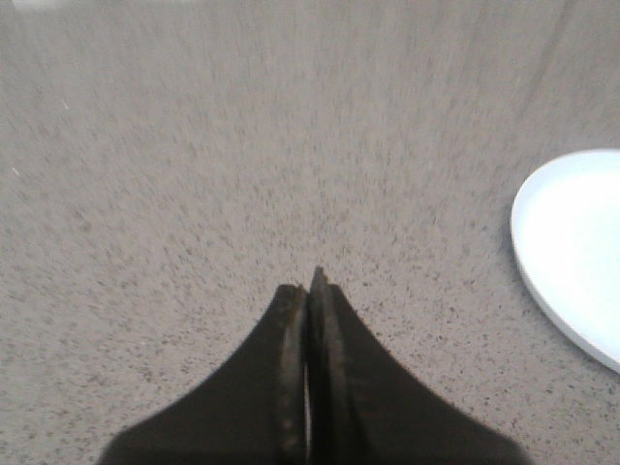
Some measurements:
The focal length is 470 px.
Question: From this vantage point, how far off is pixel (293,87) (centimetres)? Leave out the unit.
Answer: 44.4

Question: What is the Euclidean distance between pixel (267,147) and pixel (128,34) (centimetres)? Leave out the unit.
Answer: 23.9

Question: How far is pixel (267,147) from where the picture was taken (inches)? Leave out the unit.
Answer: 15.1

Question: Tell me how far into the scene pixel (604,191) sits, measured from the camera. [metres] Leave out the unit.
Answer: 0.345

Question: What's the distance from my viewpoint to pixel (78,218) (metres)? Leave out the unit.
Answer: 0.330

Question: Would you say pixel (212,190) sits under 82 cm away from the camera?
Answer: yes

